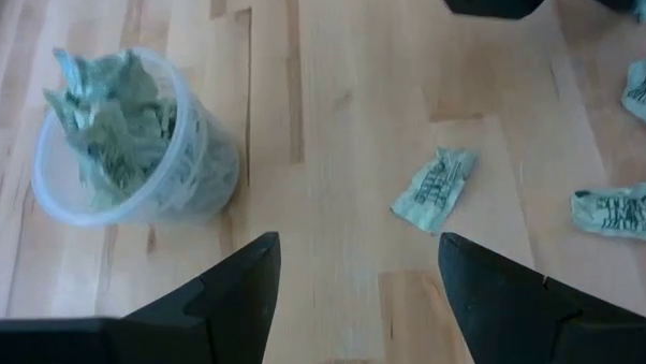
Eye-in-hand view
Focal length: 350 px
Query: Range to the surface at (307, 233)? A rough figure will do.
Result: 23cm.
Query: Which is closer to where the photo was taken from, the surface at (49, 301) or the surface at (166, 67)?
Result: The surface at (166, 67).
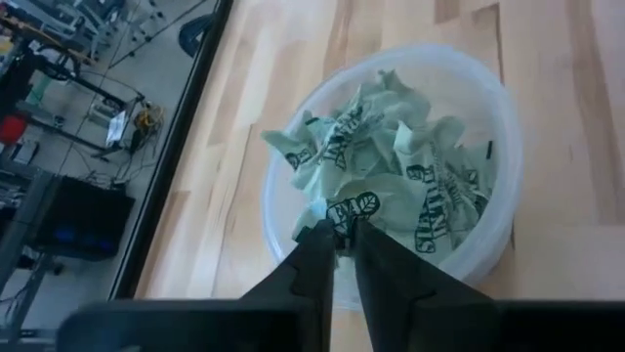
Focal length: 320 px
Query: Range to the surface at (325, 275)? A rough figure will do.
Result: 7cm.
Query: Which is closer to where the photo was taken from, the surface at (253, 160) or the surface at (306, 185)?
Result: The surface at (306, 185).
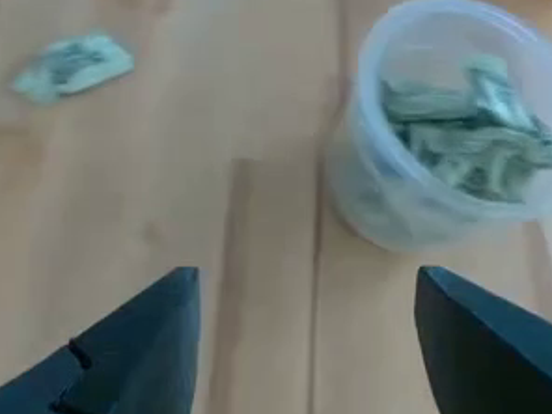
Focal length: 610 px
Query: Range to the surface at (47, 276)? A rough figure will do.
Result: 26cm.
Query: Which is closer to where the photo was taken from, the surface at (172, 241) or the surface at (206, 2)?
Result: The surface at (172, 241).
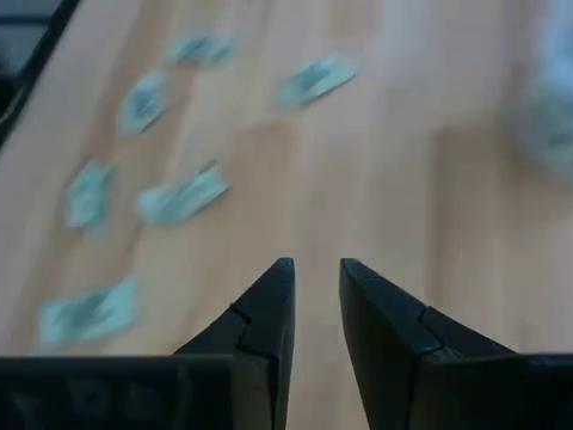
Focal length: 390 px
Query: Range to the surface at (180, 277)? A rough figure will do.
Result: 24cm.
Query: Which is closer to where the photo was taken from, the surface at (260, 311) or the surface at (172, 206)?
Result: The surface at (260, 311).
